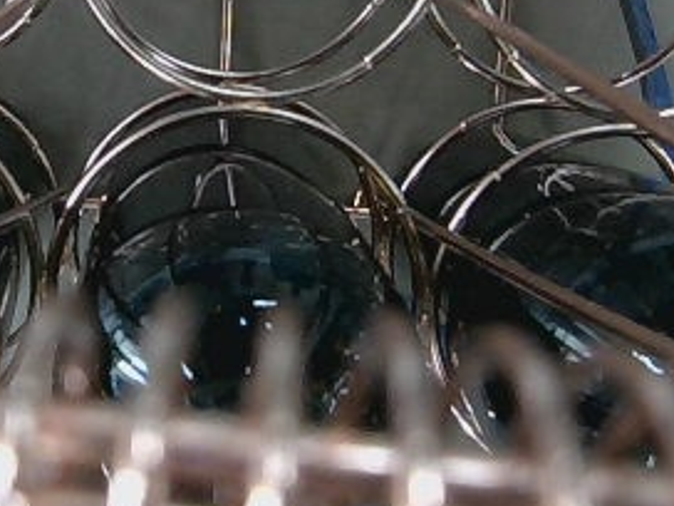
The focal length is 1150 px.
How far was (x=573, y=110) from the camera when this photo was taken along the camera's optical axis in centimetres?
36.0

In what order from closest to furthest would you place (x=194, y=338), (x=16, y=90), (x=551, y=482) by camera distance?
(x=551, y=482) < (x=194, y=338) < (x=16, y=90)

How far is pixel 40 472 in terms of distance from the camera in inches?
2.04

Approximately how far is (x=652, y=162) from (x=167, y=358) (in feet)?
0.73

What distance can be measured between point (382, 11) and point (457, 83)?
1.30 inches

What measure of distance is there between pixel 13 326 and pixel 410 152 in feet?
0.52

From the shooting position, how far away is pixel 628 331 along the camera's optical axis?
0.21 meters

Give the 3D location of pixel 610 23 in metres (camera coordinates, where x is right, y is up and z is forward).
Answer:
(0.087, 0.073, 0.377)

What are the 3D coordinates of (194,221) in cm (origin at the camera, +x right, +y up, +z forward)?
(-2.7, 0.6, 21.7)

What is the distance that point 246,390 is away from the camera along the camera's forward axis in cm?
19.0

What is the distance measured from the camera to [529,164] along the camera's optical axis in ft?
0.94

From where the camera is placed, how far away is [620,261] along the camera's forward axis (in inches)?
8.84

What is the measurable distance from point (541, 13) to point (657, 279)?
17.3 centimetres

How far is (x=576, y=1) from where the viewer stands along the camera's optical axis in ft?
1.23

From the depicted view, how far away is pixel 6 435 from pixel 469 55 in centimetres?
32.7

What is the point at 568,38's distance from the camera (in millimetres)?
376

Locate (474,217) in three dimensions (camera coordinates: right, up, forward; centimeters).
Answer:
(3.1, 0.9, 27.4)

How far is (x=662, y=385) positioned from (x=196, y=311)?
0.08m

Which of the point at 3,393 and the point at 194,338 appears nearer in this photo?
the point at 3,393

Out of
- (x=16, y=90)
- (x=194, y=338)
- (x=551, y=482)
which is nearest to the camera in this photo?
(x=551, y=482)

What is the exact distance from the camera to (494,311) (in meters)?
0.25

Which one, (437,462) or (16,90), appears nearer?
(437,462)
